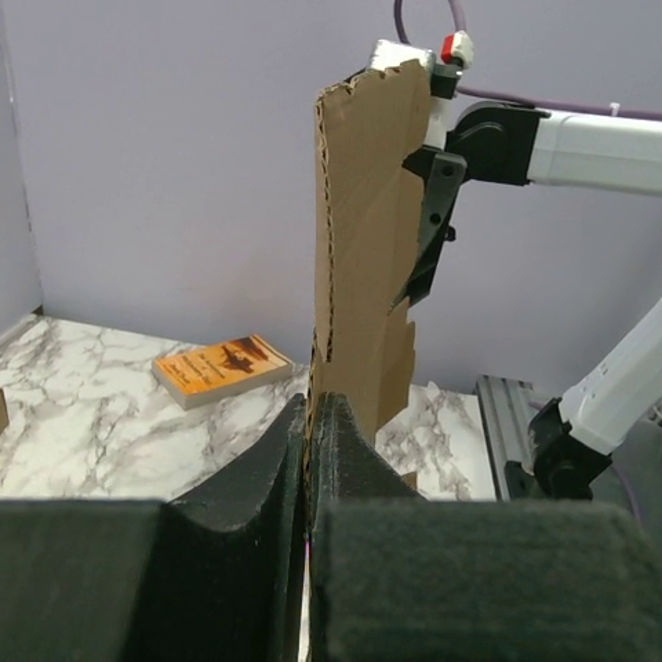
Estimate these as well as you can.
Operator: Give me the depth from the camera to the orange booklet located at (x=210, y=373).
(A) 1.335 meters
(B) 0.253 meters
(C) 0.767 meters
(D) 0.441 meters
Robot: (C) 0.767 meters
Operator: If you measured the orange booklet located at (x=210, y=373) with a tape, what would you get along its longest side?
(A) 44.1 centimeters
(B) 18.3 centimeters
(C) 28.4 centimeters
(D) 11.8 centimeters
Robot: (B) 18.3 centimeters
